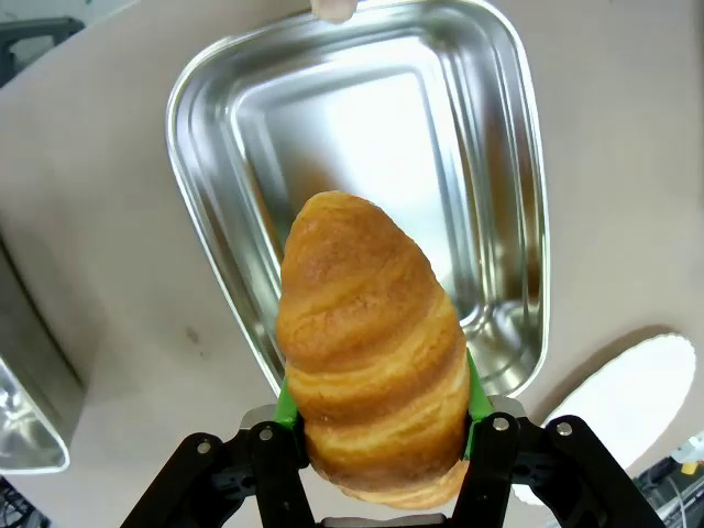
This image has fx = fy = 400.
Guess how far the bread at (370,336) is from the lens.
I'd say 9.6 cm.
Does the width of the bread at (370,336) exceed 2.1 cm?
yep
